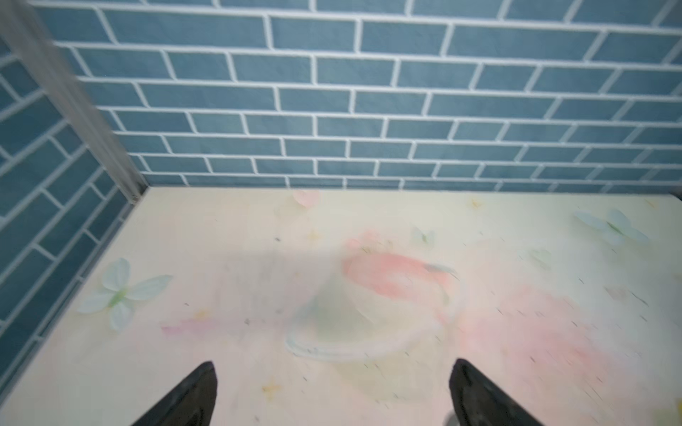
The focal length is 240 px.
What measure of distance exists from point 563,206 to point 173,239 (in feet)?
2.414

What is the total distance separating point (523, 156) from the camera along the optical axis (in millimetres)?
470

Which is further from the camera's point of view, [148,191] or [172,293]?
[148,191]

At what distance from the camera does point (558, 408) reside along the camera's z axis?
26.9 cm

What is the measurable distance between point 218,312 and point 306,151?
300 millimetres

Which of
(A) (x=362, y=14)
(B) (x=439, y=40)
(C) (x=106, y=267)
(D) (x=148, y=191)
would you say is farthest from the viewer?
(D) (x=148, y=191)

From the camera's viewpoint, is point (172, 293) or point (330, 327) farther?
point (172, 293)

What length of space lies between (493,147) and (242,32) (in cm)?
46.2

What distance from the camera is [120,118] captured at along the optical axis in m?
0.410

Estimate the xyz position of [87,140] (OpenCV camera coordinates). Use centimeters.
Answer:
(-41.5, -14.9, 40.6)

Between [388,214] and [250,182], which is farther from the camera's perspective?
[250,182]

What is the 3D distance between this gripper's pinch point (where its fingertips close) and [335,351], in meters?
0.224

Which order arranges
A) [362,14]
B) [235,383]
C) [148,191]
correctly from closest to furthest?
[235,383] → [362,14] → [148,191]

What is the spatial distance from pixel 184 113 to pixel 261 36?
18.3 cm

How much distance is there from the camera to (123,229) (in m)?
0.415

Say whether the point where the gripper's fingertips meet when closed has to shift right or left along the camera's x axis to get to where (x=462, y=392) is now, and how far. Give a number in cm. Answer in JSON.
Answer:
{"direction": "right", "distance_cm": 4.7}

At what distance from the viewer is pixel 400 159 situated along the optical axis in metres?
0.473

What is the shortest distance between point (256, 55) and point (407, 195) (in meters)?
0.339

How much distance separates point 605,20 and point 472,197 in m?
0.268

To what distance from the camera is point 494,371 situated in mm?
290

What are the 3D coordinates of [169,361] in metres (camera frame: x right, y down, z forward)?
(-0.196, 0.145, 0.290)

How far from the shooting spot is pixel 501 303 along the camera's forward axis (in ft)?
1.134

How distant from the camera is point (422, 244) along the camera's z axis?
40.6cm

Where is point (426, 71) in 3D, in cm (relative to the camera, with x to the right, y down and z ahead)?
(14.3, -22.7, 36.1)

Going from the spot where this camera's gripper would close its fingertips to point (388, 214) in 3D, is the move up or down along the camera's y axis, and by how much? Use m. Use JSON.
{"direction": "up", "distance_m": 0.081}

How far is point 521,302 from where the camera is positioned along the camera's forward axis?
0.347 metres

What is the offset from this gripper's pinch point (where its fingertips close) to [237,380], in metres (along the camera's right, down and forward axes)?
(-0.109, 0.109, 0.184)
